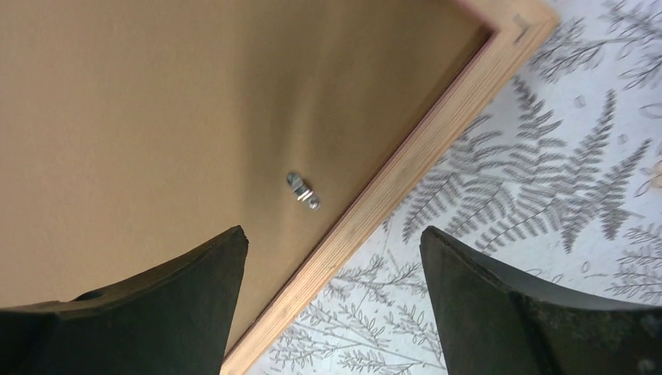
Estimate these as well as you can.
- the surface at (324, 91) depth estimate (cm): 16.3
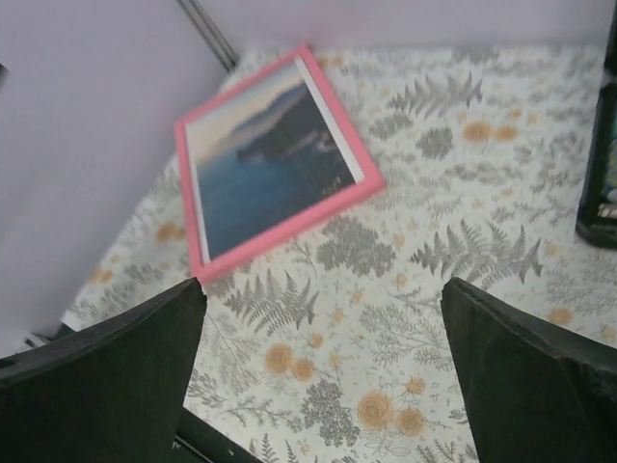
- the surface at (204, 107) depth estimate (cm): 92.7
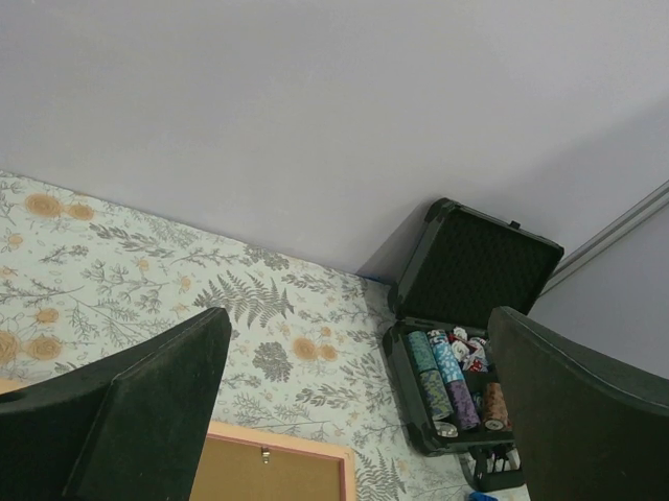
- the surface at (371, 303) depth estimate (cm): 81.8
